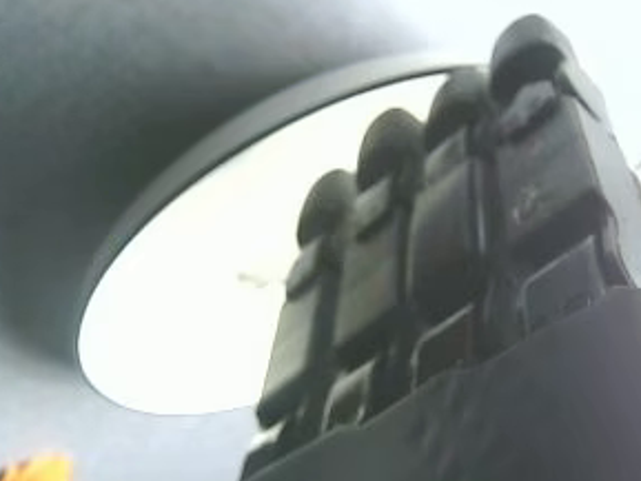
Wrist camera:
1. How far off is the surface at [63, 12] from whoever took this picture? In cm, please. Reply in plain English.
Somewhere near 16.5 cm.
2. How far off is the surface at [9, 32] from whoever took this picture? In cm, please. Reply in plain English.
Somewhere near 16.3 cm.
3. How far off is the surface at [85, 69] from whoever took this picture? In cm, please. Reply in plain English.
Somewhere near 18.0 cm.
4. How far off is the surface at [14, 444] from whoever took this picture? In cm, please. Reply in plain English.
Somewhere near 31.7 cm.
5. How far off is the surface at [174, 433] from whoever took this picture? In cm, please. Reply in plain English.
Somewhere near 40.1 cm.
